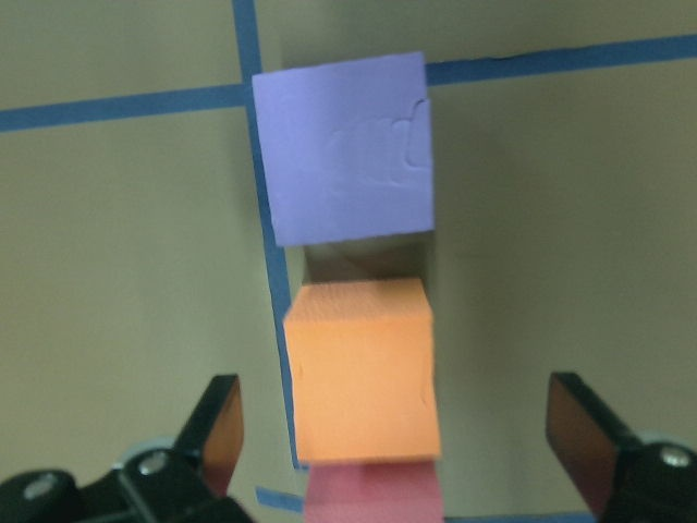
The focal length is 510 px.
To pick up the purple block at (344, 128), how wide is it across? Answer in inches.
2.3 inches
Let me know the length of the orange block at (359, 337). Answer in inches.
3.1 inches
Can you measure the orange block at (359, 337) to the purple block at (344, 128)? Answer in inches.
3.1 inches
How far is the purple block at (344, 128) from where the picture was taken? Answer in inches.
7.0 inches
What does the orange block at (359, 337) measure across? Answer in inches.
2.2 inches
